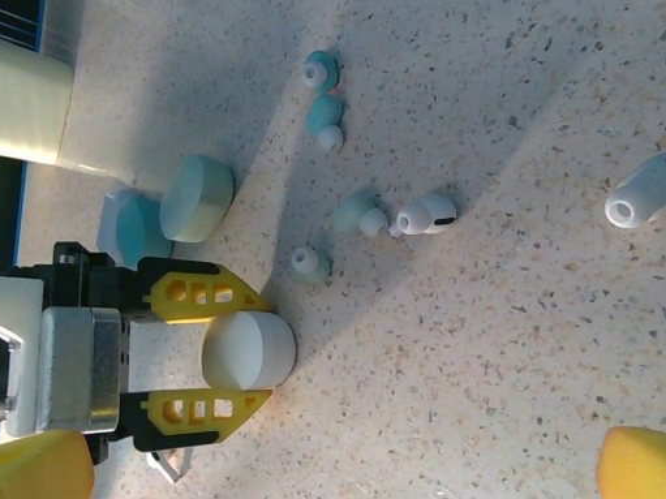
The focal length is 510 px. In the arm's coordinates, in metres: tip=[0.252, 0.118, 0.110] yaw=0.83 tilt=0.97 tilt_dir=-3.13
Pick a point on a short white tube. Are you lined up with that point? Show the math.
Short white tube: pixel (653, 188)
Going straight down, the gripper lands at: (564, 412)
Error right in the image ≈ 0.035 m
Error up in the image ≈ 0.062 m
Image right, in the arm's axes = (cos(yaw), sin(yaw)) = (cos(0.83), sin(0.83)) = (0.675, 0.738)
Image up, in the arm's axes = (-sin(yaw), cos(yaw)) = (-0.738, 0.675)
Move = error right * image right + error up * image up = 0.035 * (0.675, 0.738) + 0.062 * (-0.738, 0.675) = (-0.022, 0.068) m
Target = tip + move = (0.252, 0.118) + (-0.022, 0.068) = (0.230, 0.186) m
Distance to move = sqrt((-0.022)^2 + 0.068^2) = 0.071 m
Lined up (within 0.02 m)? 0.071 >= 0.02, so no
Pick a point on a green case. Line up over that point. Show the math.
Green case: pixel (197, 199)
Going straight down, the gripper lands at: (564, 412)
Error right in the image ≈ -0.192 m
Error up in the image ≈ 0.110 m
Image right, in the arm's axes = (cos(yaw), sin(yaw)) = (cos(0.83), sin(0.83)) = (0.675, 0.738)
Image up, in the arm's axes = (-sin(yaw), cos(yaw)) = (-0.738, 0.675)
Move = error right * image right + error up * image up = -0.192 * (0.675, 0.738) + 0.110 * (-0.738, 0.675) = (-0.211, -0.067) m
Target = tip + move = (0.252, 0.118) + (-0.211, -0.067) = (0.041, 0.051) m
Distance to move = sqrt((-0.211)^2 + (-0.067)^2) = 0.221 m
Lined up already (within 0.02 m)? 0.221 >= 0.02, so no
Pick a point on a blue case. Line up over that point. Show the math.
Blue case: pixel (132, 224)
Going straight down, the gripper lands at: (564, 412)
Error right in the image ≈ -0.280 m
Error up in the image ≈ 0.114 m
Image right, in the arm's axes = (cos(yaw), sin(yaw)) = (cos(0.83), sin(0.83)) = (0.675, 0.738)
Image up, in the arm's axes = (-sin(yaw), cos(yaw)) = (-0.738, 0.675)
Move = error right * image right + error up * image up = -0.280 * (0.675, 0.738) + 0.114 * (-0.738, 0.675) = (-0.273, -0.130) m
Target = tip + move = (0.252, 0.118) + (-0.273, -0.130) = (-0.021, -0.012) m
Distance to move = sqrt((-0.273)^2 + (-0.130)^2) = 0.302 m
Lined up already (within 0.02 m)? 0.302 >= 0.02, so no
